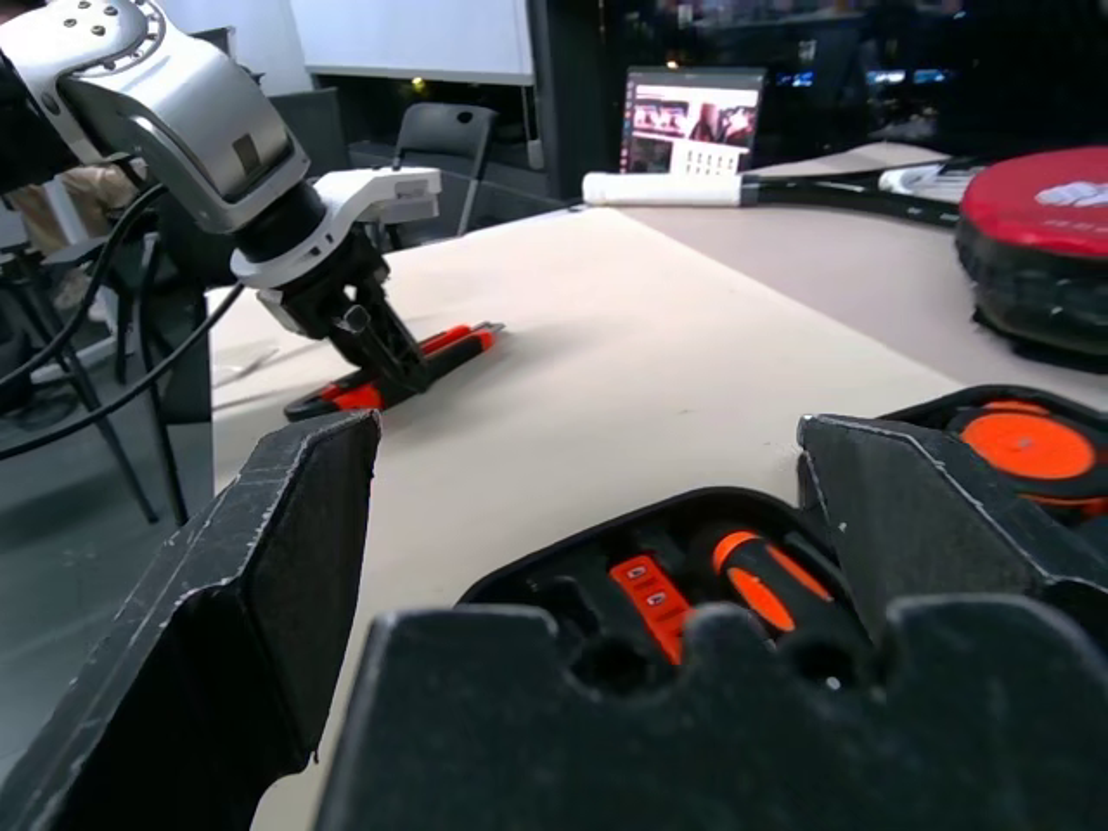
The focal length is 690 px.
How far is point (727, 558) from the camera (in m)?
0.247
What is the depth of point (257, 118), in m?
0.294
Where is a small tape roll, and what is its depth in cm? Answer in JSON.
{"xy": [606, 189], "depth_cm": 69.2}
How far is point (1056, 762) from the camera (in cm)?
4.2
